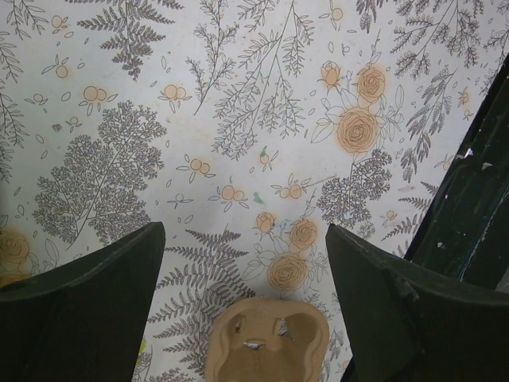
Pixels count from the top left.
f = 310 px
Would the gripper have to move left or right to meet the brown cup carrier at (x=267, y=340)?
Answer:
Right!
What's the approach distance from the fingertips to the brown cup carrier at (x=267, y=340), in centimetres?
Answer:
0.5 centimetres.
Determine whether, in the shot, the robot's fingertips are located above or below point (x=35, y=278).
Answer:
Above.
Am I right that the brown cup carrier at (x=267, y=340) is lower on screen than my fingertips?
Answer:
Yes.
